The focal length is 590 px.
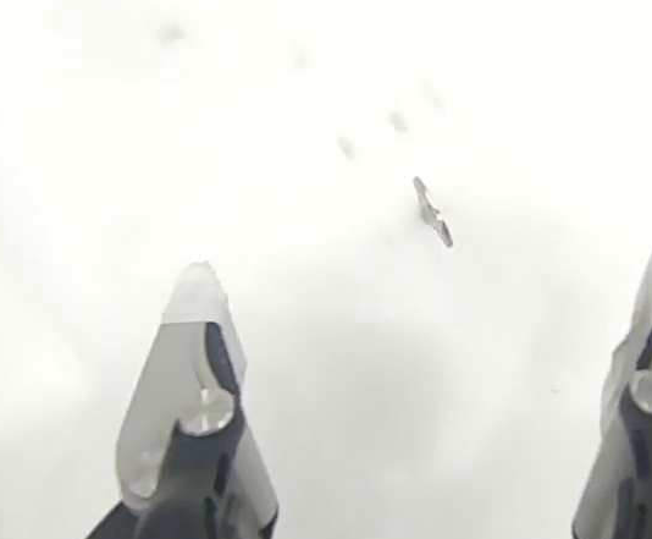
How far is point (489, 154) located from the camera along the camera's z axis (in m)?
0.17

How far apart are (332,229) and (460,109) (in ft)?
0.17

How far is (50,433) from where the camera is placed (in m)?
0.18

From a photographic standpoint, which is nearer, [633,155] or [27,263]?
[633,155]

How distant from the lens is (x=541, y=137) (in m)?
0.17

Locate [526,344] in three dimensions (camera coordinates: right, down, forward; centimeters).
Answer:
(5.7, 2.1, 16.1)

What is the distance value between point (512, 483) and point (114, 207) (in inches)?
5.52

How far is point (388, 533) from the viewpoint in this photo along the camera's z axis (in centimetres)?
16.3

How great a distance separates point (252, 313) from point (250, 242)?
0.81 inches

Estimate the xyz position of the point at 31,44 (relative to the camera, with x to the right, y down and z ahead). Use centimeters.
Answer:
(-9.1, -7.0, 18.7)

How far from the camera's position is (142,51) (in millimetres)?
182

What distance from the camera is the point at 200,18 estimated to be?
0.18 m

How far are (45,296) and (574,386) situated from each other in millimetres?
156

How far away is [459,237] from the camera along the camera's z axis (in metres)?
0.17

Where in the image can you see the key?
(432,214)

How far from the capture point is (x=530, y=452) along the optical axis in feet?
0.52

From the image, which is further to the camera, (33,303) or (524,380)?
(33,303)
